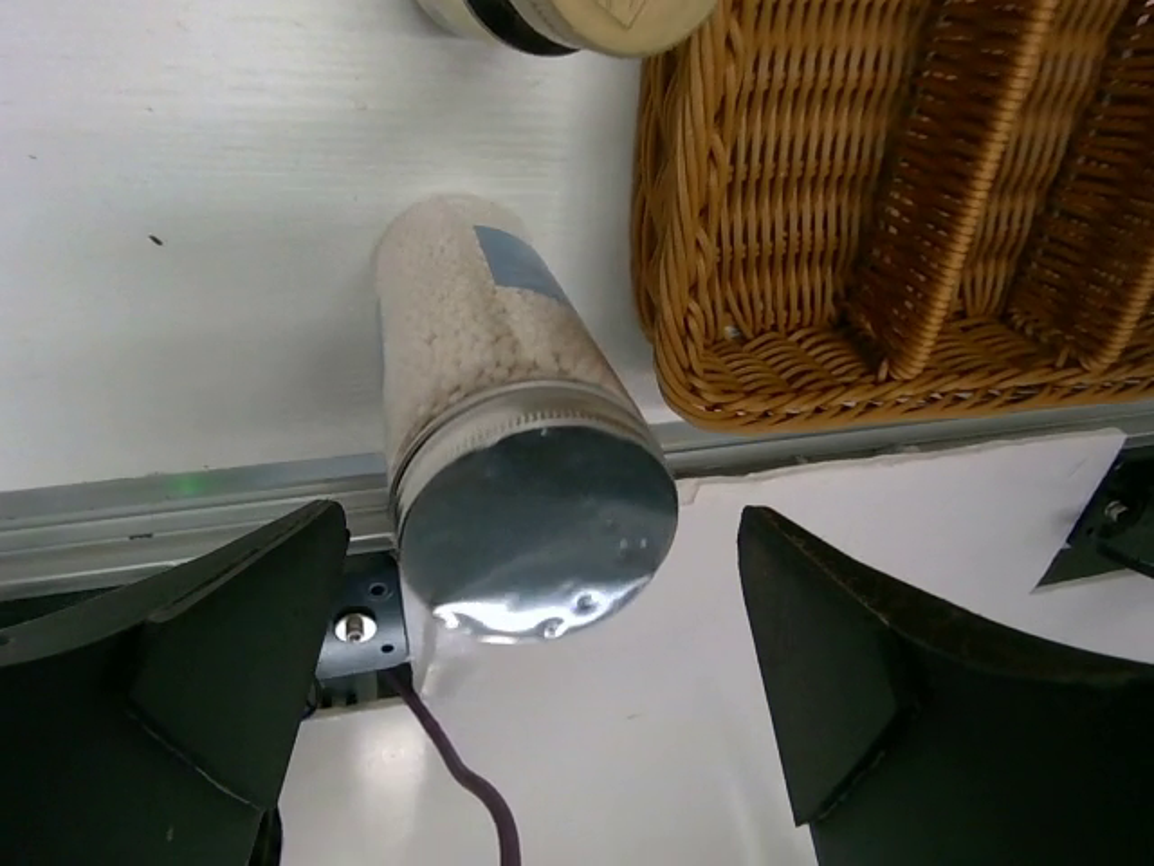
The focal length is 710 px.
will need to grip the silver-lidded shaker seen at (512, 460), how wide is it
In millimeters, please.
About 53 mm.
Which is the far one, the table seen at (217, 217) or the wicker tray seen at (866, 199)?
The wicker tray is deeper.
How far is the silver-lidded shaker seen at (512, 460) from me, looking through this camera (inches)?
Close to 5.0 in.
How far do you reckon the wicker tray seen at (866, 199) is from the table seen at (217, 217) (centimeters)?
Approximately 23.7 cm.
